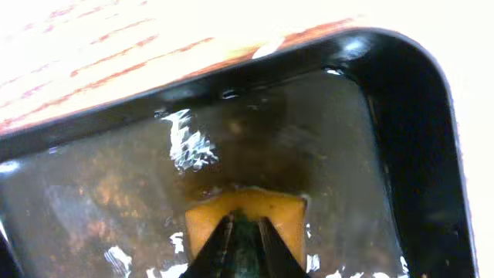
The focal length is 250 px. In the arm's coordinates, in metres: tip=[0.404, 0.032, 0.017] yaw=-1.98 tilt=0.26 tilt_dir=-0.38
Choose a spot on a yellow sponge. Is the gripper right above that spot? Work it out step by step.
Yellow sponge: at (243, 208)
Where the gripper would land: (244, 230)
Error right in the image ≈ 0.000 m
Error up in the image ≈ 0.009 m
Image right, in the arm's axes = (cos(yaw), sin(yaw)) = (cos(-1.98), sin(-1.98)) = (-0.398, -0.917)
Image up, in the arm's axes = (-sin(yaw), cos(yaw)) = (0.917, -0.398)
Move = error right × image right + error up × image up = 0.000 × (-0.398, -0.917) + 0.009 × (0.917, -0.398) = (0.008, -0.004) m
New position = tip + move = (0.404, 0.032) + (0.008, -0.004) = (0.412, 0.028) m
Length of the move = √(0.008² + (-0.004)²) = 0.009 m
Lined up (within 0.02 m)? 0.009 < 0.02, so yes
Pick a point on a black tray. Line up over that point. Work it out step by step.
Black tray: at (421, 154)
Where the gripper would land: (244, 230)
Error right in the image ≈ 0.060 m
Error up in the image ≈ 0.030 m
Image right, in the arm's axes = (cos(yaw), sin(yaw)) = (cos(-1.98), sin(-1.98)) = (-0.398, -0.917)
Image up, in the arm's axes = (-sin(yaw), cos(yaw)) = (0.917, -0.398)
Move = error right × image right + error up × image up = 0.060 × (-0.398, -0.917) + 0.030 × (0.917, -0.398) = (0.004, -0.067) m
New position = tip + move = (0.404, 0.032) + (0.004, -0.067) = (0.408, -0.035) m
Length of the move = √(0.004² + (-0.067)²) = 0.067 m
Lined up before moving (within 0.02 m)? 0.067 ≥ 0.02, so no
